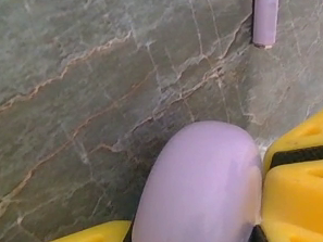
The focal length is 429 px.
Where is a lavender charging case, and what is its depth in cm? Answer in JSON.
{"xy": [194, 239], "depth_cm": 7.3}
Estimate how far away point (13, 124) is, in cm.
7.4
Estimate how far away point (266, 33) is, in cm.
11.6
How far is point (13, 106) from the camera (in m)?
0.073
